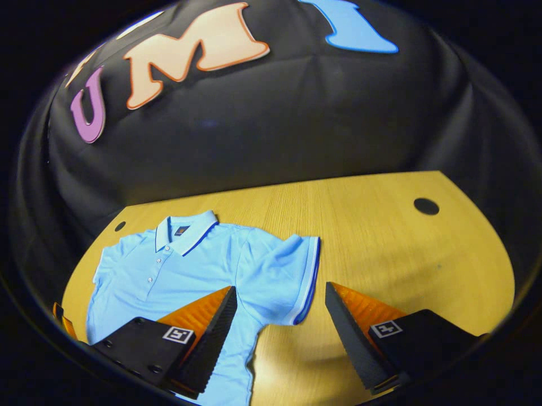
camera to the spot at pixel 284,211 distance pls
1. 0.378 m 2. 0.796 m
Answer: 1.
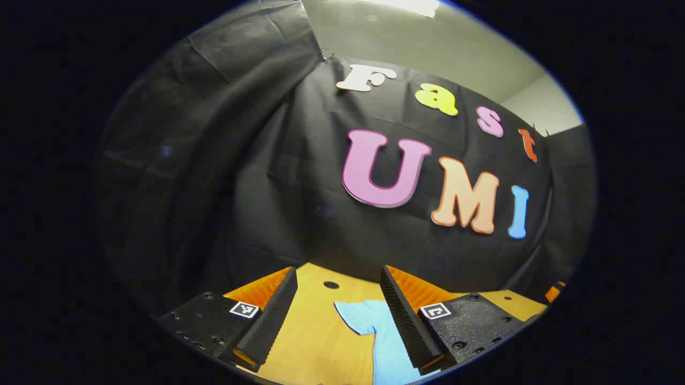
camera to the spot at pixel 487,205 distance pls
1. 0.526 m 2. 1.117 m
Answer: 1.
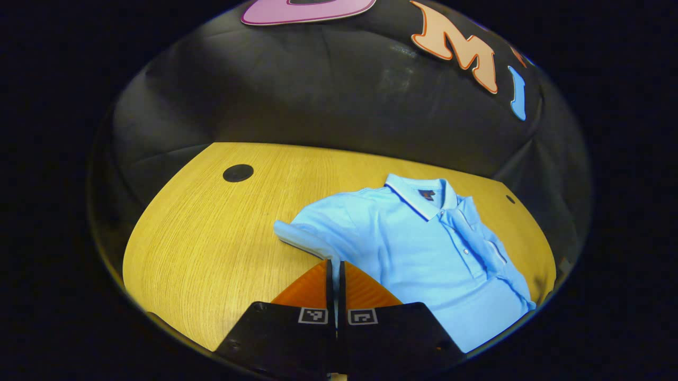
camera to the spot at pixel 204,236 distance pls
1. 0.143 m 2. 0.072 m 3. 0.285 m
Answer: 1.
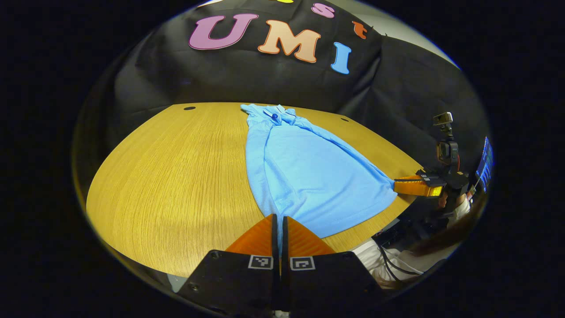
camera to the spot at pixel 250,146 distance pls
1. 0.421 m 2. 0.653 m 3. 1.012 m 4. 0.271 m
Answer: 4.
